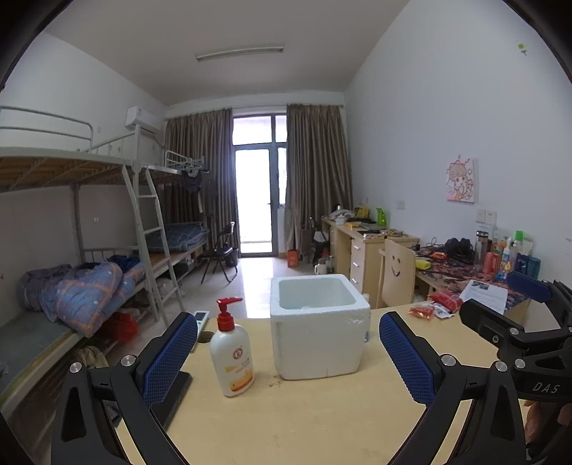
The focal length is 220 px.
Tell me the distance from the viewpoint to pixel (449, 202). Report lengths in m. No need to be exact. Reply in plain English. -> About 1.3 m from the camera.
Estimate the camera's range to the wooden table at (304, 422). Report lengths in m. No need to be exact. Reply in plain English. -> Depth: 0.3 m.
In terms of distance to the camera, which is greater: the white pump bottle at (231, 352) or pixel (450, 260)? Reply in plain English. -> Looks like pixel (450, 260).
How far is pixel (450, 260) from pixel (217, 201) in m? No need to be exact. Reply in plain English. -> Somewhere around 3.4 m.
